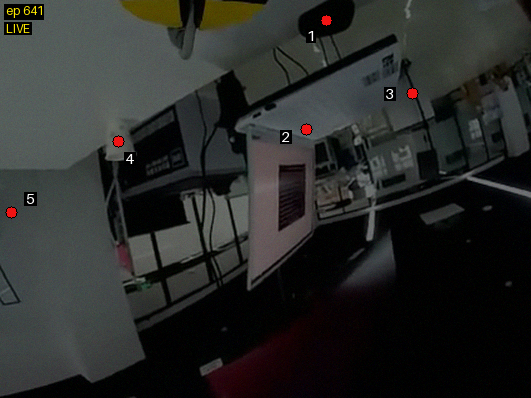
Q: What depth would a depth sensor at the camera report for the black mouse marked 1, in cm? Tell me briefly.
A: That's 32.2cm.
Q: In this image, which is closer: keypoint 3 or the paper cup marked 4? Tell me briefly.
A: Pretty sure it's the paper cup marked 4.
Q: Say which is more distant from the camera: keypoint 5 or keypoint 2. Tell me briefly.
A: The farther one is keypoint 5.
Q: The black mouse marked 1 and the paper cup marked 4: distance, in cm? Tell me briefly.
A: Around 48.1cm, point to point.
